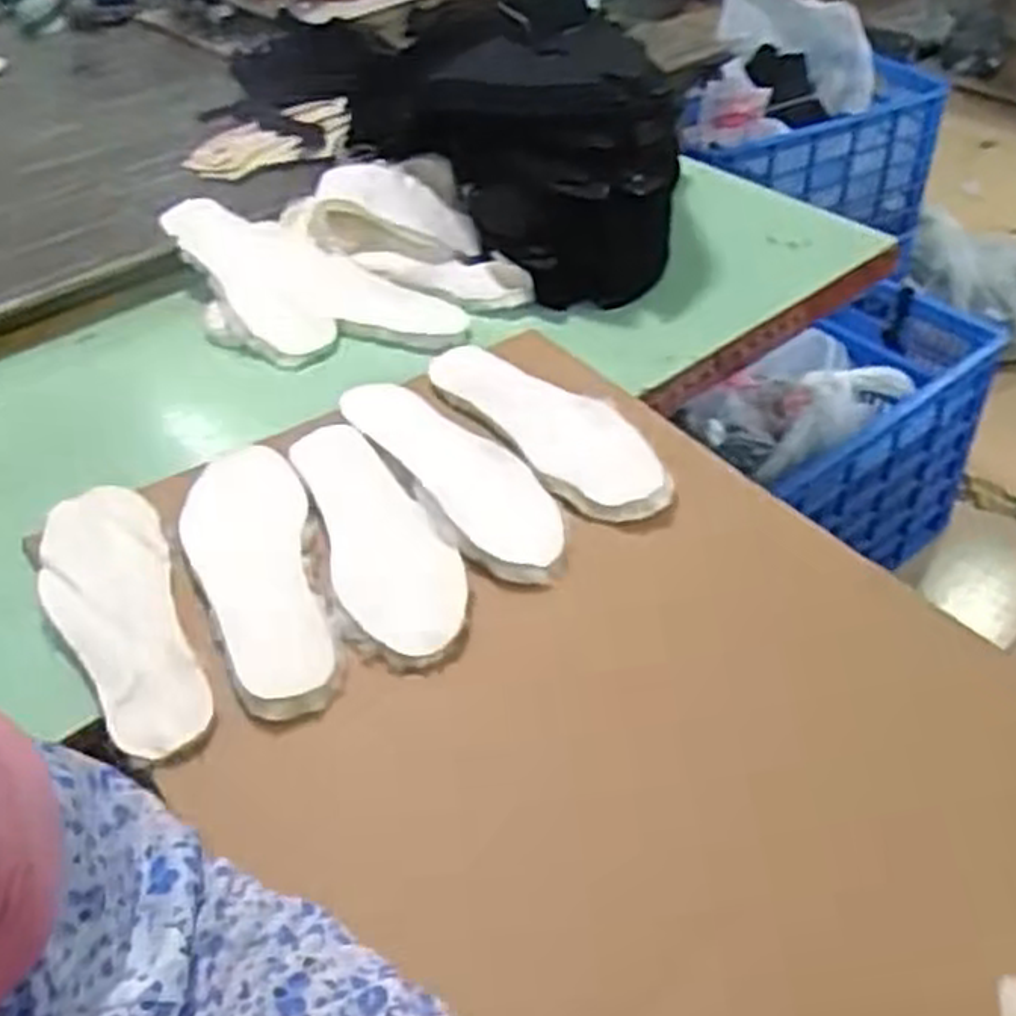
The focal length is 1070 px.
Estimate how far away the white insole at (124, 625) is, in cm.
76.8
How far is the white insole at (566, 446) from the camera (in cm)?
93.8
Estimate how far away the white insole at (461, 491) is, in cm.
89.1
